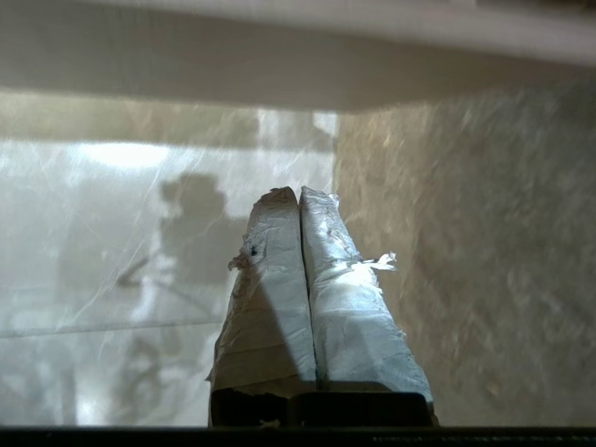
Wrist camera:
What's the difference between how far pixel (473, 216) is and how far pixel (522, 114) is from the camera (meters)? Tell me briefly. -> That's about 0.049 metres.
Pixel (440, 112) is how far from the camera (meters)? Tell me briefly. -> 0.402 metres or so.
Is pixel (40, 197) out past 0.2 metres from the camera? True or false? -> True
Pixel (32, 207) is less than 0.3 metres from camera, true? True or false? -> False
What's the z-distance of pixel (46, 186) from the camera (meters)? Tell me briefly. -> About 0.492 metres from the camera.
